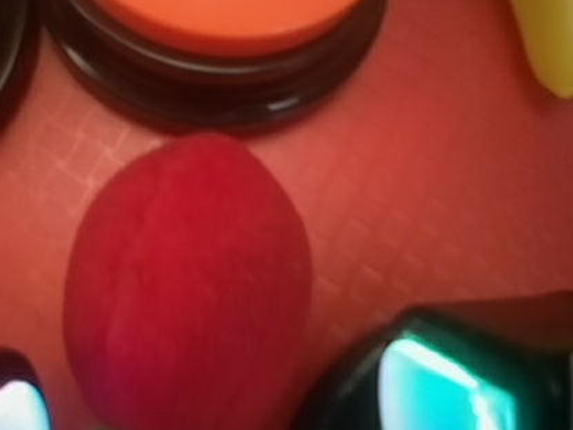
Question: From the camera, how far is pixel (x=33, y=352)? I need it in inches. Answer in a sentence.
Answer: Pixel (x=33, y=352) has a depth from the camera of 3.7 in.

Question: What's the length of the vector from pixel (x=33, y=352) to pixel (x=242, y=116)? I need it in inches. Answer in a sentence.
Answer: As the crow flies, pixel (x=33, y=352) to pixel (x=242, y=116) is 2.8 in.

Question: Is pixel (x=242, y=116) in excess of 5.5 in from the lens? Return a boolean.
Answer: False

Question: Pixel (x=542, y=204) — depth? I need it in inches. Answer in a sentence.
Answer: The distance from the camera to pixel (x=542, y=204) is 5.2 in.

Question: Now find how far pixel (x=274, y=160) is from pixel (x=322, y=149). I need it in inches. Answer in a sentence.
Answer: A string stretched from pixel (x=322, y=149) to pixel (x=274, y=160) would measure 0.5 in.

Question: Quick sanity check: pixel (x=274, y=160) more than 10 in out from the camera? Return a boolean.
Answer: False

